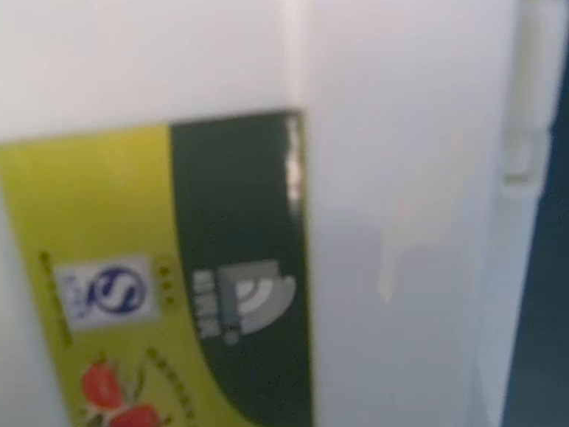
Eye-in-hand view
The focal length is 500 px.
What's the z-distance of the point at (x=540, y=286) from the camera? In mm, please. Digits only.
103
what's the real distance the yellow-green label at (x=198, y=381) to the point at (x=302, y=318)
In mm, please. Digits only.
15
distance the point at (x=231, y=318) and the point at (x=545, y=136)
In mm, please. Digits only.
64
